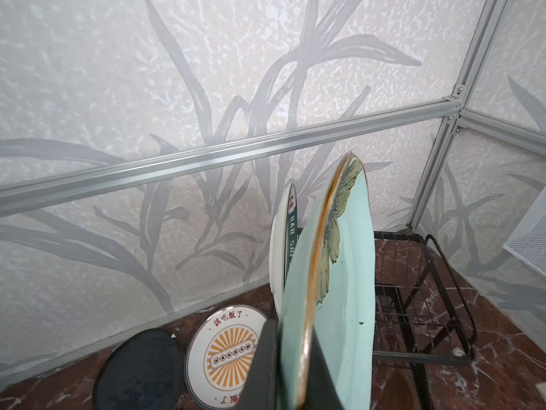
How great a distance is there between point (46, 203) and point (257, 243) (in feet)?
1.293

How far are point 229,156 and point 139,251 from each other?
0.280 meters

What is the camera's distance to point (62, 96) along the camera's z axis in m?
0.336

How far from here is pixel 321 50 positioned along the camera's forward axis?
0.404m

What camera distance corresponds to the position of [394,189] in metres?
0.685

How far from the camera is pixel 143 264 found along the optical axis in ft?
1.744

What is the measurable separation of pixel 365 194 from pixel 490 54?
1.898 ft

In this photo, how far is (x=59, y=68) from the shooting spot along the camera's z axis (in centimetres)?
32.1

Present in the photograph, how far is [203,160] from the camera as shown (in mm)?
408

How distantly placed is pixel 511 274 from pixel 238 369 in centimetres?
70.5

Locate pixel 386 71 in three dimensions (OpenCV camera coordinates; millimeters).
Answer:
(240, -261, 463)

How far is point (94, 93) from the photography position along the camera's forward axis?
1.130 feet

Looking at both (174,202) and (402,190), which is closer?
(174,202)

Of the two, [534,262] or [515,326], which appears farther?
[515,326]

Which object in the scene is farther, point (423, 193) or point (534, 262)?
point (423, 193)

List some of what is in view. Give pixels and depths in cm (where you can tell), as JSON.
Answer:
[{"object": "pale green plate", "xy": [342, 301]}, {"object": "black plate", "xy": [140, 369], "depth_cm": 52.2}, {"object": "white dark-rimmed plate", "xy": [284, 248]}]

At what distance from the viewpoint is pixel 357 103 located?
48.4 cm

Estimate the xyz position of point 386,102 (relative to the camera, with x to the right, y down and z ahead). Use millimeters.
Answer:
(261, -219, 505)
